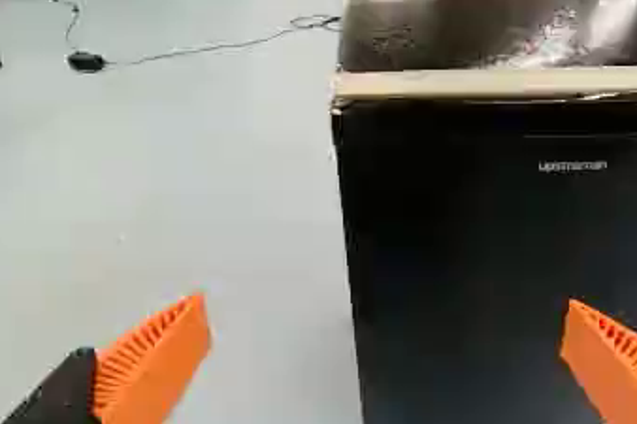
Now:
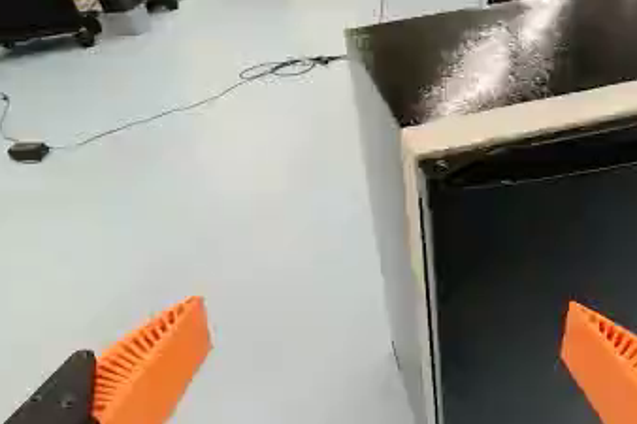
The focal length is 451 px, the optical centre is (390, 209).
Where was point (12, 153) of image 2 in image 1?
[72, 61]
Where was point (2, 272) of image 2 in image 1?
[43, 164]
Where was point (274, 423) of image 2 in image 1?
[241, 337]
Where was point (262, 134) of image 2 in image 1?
[298, 83]
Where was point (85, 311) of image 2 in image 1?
[105, 212]
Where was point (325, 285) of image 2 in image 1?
[318, 230]
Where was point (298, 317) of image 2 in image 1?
[286, 253]
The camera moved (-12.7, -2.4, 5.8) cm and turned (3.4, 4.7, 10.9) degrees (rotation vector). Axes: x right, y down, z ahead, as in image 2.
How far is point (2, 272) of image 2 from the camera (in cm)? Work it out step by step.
In image 1: (43, 164)
Lens distortion: small
Without the rotation = (43, 164) rotated by (-3.4, -4.7, -10.9) degrees = (-20, 263)
Shift in x = -20 - 2 = -22 px
Pixels from centre = -20 - 390 = -410 px
Depth = (focal length * move right - pixels from centre * move ahead) / shift = (451 * (-12.7) - (-410) * 5.8) / (-22) = (-5727.7 - (-2378)) / (-22) = -3349.7 / (-22) = 152.3 cm
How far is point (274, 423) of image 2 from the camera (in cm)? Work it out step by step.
In image 1: (241, 337)
Lens distortion: small
Without the rotation = (241, 337) rotated by (-3.4, -4.7, -10.9) degrees = (227, 402)
Shift in x = 227 - 274 = -47 px
Pixels from centre = 227 - 390 = -163 px
Depth = (focal length * move right - pixels from centre * move ahead) / shift = (451 * (-12.7) - (-163) * 5.8) / (-47) = (-5727.7 - (-945.4)) / (-47) = -4782.3 / (-47) = 101.8 cm
